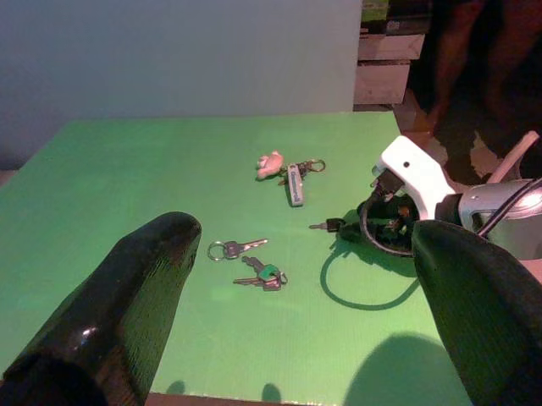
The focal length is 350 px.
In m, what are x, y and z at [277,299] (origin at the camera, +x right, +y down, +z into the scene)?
(0.003, 0.097, 0.355)

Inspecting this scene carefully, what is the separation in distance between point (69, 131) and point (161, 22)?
0.867 ft

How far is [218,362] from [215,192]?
0.228 meters

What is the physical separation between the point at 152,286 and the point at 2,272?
1.451ft

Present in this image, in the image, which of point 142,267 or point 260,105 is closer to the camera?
point 142,267

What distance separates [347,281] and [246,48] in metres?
0.381

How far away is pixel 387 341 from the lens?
1.047 ft

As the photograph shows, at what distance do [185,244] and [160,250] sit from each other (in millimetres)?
15

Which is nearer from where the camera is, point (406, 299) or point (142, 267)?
point (142, 267)

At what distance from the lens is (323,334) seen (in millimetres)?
328

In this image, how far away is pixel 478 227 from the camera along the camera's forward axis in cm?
28.1

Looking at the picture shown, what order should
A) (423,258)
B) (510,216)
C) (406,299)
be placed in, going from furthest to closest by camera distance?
(406,299)
(510,216)
(423,258)

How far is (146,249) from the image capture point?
0.235ft

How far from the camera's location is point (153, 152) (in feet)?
1.805

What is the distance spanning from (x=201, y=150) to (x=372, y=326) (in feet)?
1.184

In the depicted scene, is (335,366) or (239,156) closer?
(335,366)

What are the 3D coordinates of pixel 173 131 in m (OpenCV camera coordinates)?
(-0.173, -0.127, 0.589)

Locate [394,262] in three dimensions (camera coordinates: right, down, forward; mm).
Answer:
(131, 63, 377)

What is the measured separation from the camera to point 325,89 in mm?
569

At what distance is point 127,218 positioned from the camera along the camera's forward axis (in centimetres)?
44.8

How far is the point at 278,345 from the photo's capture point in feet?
1.057

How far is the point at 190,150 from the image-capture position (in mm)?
547

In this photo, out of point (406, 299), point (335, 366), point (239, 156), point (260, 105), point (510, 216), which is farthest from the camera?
point (260, 105)
